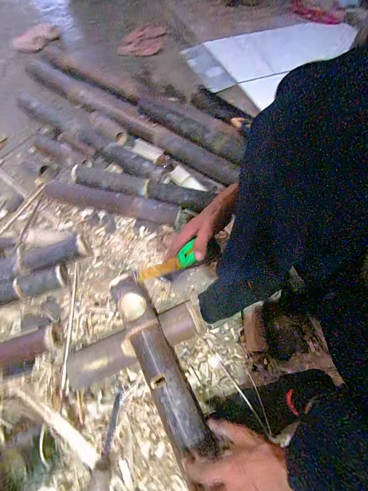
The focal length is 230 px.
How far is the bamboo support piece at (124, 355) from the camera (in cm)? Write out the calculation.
Opposite edges: (68, 375), (200, 313)
Real span ~ 34.9 cm
Apparent span = sqrt((200 - 68)**2 + (375 - 313)**2) = 146 px
Distance from the camera = focal length * real span / apparent span = 230 * 34.9 / 146 = 55.0 cm
